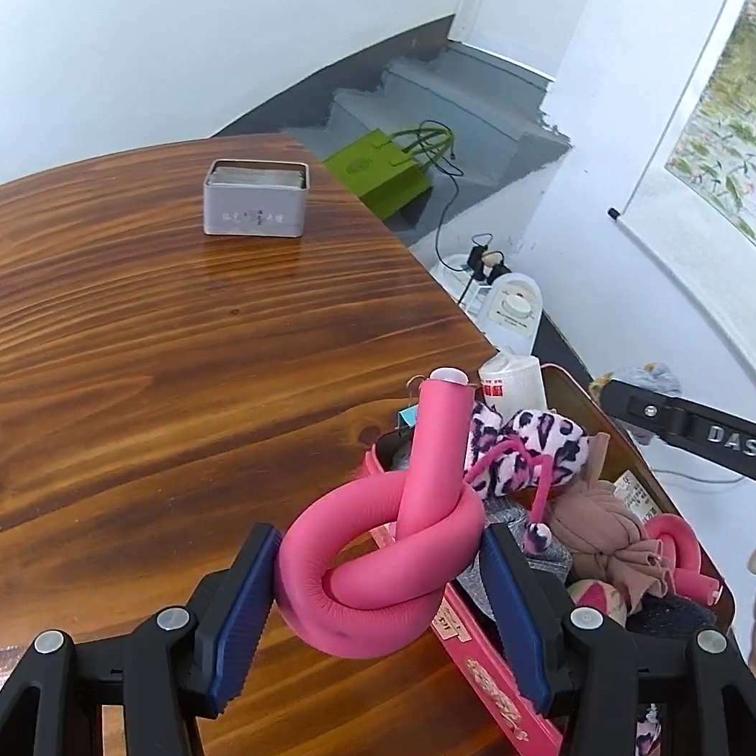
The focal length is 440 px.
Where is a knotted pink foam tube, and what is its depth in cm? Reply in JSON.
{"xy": [363, 608], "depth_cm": 10.5}
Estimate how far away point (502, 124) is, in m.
1.08
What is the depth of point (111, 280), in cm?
34.9
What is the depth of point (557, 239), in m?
1.26
